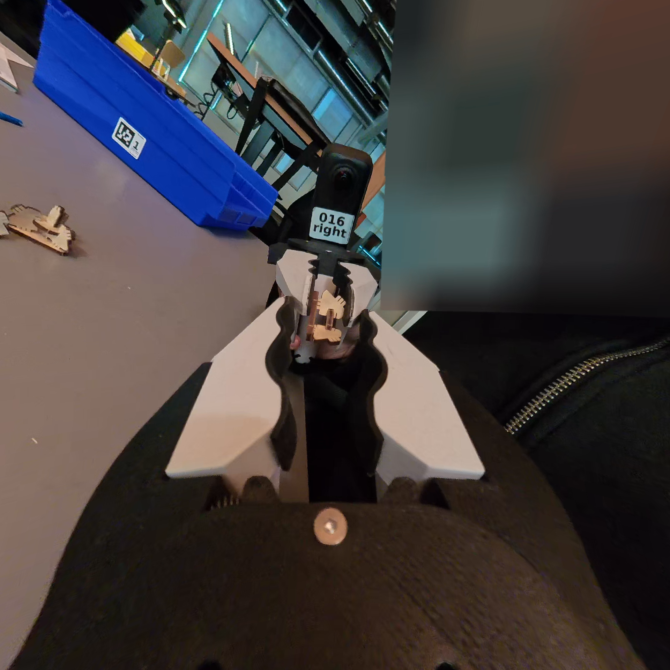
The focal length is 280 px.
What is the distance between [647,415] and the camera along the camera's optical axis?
13.6 centimetres

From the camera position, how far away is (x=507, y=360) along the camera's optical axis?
209mm

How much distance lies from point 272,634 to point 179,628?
0.013 meters

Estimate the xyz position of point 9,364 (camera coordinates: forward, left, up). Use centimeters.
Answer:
(12.1, 14.0, -1.3)

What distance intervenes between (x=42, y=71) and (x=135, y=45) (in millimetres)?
3906

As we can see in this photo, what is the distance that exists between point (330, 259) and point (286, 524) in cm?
21.4

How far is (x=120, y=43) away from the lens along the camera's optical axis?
260.7 centimetres

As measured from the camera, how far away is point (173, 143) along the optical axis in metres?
0.369

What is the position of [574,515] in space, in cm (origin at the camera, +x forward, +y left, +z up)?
(13.0, -11.1, -8.3)

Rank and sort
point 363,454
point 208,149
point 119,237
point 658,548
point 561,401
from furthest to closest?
1. point 208,149
2. point 119,237
3. point 363,454
4. point 561,401
5. point 658,548

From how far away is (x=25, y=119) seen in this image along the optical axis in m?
0.287

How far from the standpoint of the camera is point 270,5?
15.039 feet

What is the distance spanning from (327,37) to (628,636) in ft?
21.832

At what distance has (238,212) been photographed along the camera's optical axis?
0.441 metres

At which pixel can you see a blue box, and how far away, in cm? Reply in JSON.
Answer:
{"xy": [145, 109], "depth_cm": 35.8}

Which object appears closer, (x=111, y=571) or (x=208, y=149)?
(x=111, y=571)

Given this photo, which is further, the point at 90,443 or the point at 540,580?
the point at 90,443

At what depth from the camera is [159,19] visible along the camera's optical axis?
3.881 m
